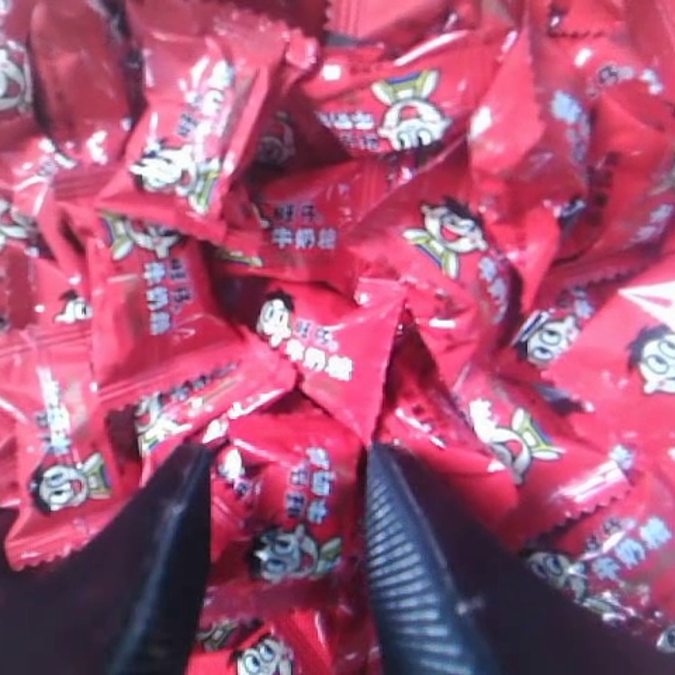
In this picture, how far from the camera is the candies located at <293, 540>? Roughly is fine. Tell me briefly.

The candies located at <293, 540> is at a depth of 5 inches.

